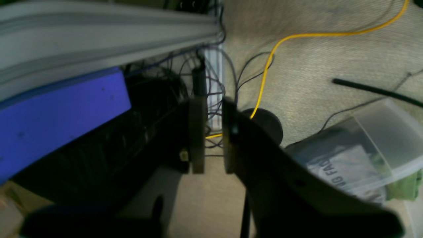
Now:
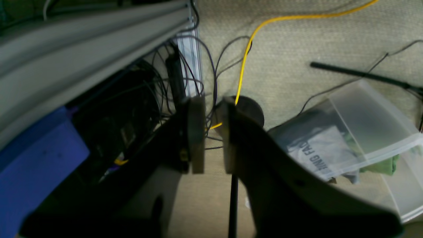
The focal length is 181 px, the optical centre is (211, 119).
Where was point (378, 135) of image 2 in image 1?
[407, 152]
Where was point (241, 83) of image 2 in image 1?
[261, 96]
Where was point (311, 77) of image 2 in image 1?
[334, 94]
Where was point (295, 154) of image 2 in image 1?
[315, 172]
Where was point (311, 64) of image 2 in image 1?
[333, 81]
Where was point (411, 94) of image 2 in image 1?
out of view
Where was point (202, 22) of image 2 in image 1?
[228, 38]
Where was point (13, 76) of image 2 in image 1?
[86, 29]
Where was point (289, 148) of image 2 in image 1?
[309, 166]
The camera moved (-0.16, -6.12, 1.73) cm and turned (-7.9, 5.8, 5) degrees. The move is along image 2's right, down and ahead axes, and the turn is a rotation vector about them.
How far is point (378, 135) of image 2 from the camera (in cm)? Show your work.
Match in image 1: (407, 152)
Lens distortion: small
With the camera's turn undone = (407, 152) rotated by (7.9, -5.8, -5) degrees = (370, 110)
Disparity in y = 110 − 135 = -25 px
Pixels from centre = 110 − 119 = -9 px
Depth = (focal length × move down − pixels from centre × move ahead) ÷ disparity = (181 × (-6.12) − (-9) × 1.73) ÷ (-25) = (-1107.72 − (-15.57)) ÷ (-25) = -1092.15 ÷ (-25) = 43.7 cm
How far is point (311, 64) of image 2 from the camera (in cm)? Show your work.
Match in image 1: (333, 81)
Lens distortion: small
With the camera's turn undone = (333, 81) rotated by (7.9, -5.8, -5) degrees = (308, 47)
Disparity in y = 47 − 64 = -17 px
Pixels from centre = 47 − 119 = -72 px
Depth = (focal length × move down − pixels from centre × move ahead) ÷ disparity = (181 × (-6.12) − (-72) × 1.73) ÷ (-17) = (-1107.72 − (-124.56)) ÷ (-17) = -983.16 ÷ (-17) = 57.8 cm
